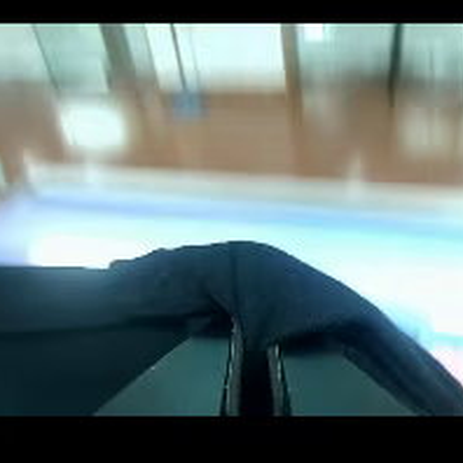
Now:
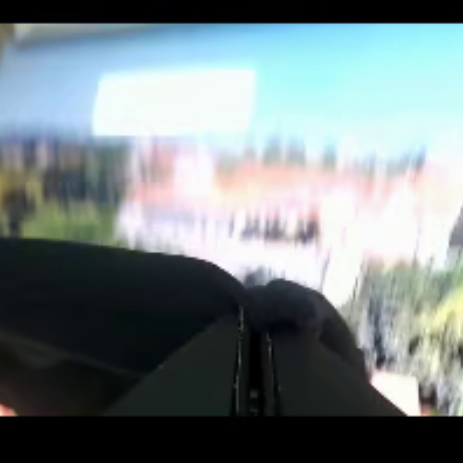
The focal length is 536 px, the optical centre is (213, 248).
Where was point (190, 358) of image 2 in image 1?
on the gripper
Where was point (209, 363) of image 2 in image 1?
on the gripper
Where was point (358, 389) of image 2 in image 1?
on the gripper
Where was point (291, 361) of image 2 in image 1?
on the gripper
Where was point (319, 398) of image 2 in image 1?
on the gripper
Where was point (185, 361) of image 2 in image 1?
on the gripper
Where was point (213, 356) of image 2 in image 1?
on the gripper
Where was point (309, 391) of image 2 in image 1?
on the gripper
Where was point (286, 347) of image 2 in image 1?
on the gripper
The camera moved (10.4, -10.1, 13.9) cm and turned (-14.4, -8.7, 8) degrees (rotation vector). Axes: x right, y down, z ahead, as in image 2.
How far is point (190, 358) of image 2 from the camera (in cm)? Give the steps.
Same point in image 1: it moves with the camera, so can't triangulate
Depth by eye ≈ 12.9 cm
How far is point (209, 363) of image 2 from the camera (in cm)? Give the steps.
Same point in image 1: it moves with the camera, so can't triangulate
Depth by eye ≈ 12.7 cm
